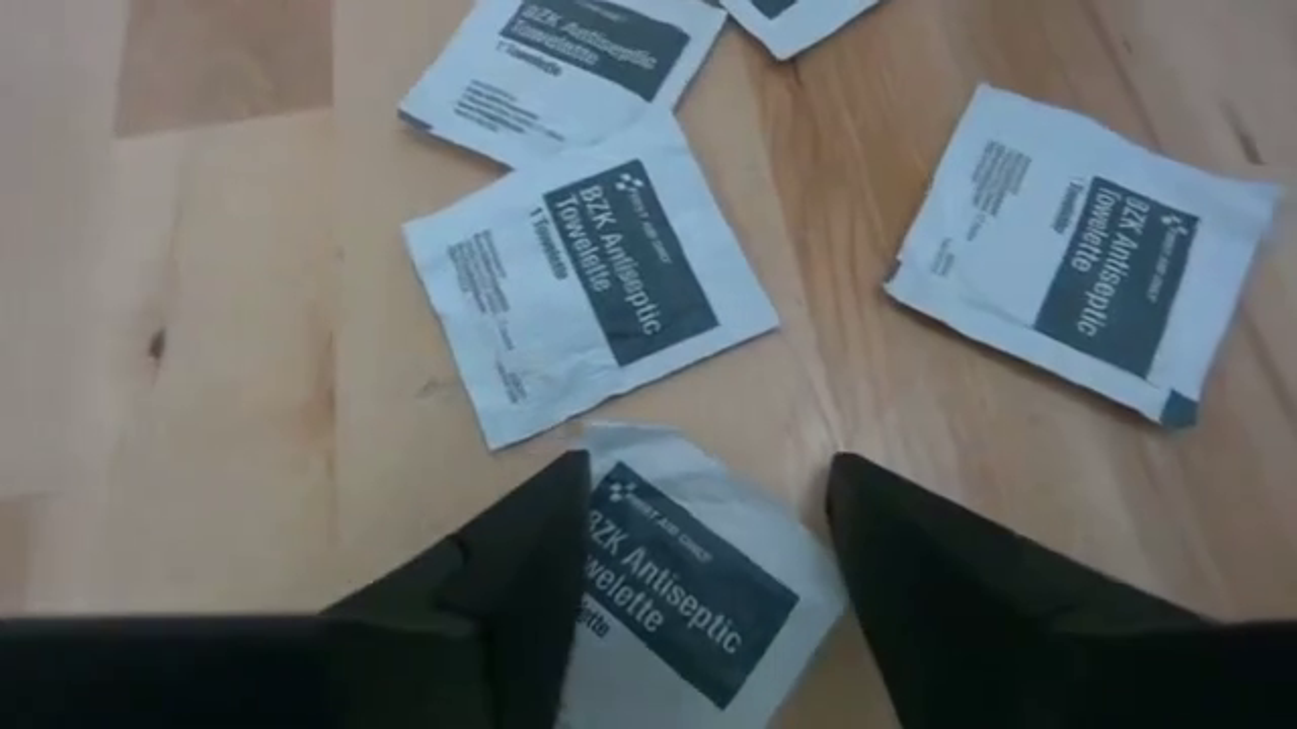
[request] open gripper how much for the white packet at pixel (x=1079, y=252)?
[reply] approximately 4.4 cm
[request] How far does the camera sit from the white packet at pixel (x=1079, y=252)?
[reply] approximately 9.2 cm
